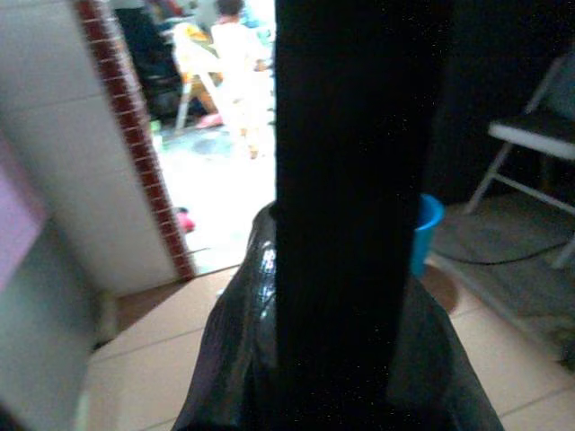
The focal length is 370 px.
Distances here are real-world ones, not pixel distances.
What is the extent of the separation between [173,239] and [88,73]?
1.897 ft

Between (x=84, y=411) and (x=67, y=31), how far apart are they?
98.8 centimetres

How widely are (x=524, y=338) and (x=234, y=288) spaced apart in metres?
1.17

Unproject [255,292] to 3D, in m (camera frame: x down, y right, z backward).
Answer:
(0.014, -0.006, -0.064)

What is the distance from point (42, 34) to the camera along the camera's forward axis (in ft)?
3.13

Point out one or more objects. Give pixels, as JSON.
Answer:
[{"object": "dark bar", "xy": [349, 180]}]

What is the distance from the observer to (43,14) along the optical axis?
939 mm

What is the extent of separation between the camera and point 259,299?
0.06m

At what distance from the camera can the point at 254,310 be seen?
6.2 centimetres

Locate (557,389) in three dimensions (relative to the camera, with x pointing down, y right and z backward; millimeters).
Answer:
(424, 639, -876)

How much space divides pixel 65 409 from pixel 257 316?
3.488 feet

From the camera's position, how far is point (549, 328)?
1.00 metres

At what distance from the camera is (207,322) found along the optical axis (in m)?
0.07

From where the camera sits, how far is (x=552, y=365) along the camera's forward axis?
92.0 centimetres

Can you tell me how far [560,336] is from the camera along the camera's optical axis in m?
0.97
